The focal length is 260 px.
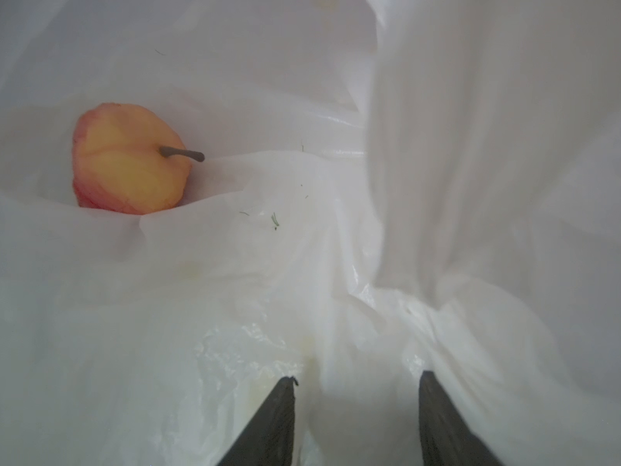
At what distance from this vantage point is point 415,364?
11.4 cm

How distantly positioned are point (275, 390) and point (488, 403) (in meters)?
0.089

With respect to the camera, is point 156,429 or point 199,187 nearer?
point 156,429

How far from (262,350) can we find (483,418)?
0.324 feet

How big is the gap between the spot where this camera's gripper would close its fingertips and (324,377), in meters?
0.025

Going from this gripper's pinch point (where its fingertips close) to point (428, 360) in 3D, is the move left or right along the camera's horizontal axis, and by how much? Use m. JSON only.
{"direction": "right", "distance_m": 0.042}

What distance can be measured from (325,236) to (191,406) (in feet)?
0.331

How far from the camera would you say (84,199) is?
16.4cm

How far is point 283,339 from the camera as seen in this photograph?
0.129 meters

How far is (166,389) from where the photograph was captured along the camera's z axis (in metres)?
0.132

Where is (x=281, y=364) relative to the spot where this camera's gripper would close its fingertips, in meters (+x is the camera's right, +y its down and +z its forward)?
(-0.025, 0.005, 0.030)

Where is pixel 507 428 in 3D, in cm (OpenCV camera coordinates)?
(7.8, 7.2, 9.7)

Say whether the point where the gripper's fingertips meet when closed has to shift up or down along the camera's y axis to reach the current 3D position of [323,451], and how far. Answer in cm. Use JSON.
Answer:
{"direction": "down", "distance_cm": 3.3}

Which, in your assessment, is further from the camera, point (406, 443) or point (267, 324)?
point (267, 324)

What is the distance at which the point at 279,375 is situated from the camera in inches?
4.76

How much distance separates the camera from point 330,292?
134 millimetres

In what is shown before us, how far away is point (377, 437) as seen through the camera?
0.348 ft

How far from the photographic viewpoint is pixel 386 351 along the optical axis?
11.7 cm

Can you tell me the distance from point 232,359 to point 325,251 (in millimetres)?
69

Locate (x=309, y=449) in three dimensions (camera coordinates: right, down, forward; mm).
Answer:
(0, 85, 109)

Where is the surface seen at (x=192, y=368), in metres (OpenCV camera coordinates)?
(-0.058, 0.063, 0.133)

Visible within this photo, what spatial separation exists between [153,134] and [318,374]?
0.159m

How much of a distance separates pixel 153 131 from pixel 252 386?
0.149 metres

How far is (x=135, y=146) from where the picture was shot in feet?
0.515
